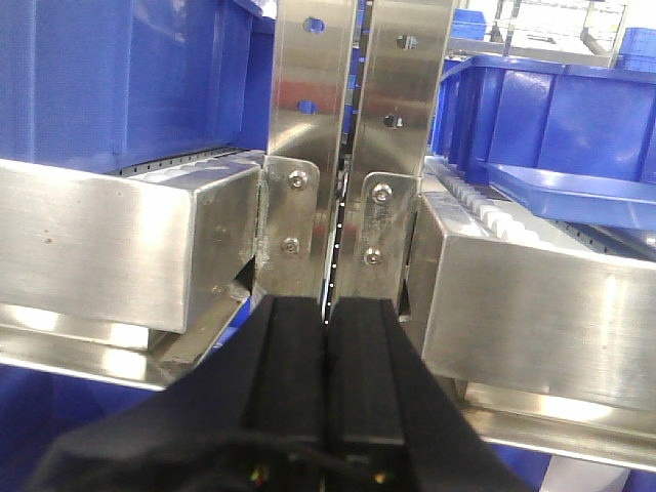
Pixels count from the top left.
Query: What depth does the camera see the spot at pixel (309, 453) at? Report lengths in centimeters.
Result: Around 6.8 cm.
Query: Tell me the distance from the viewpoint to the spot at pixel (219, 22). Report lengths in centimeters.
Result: Around 54.5 cm.
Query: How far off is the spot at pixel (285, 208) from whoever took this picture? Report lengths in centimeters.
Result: Around 34.9 cm.
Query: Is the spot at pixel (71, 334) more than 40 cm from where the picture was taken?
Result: No.
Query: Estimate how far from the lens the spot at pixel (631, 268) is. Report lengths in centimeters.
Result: Around 21.5 cm.
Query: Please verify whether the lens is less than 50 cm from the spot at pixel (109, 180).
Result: Yes.
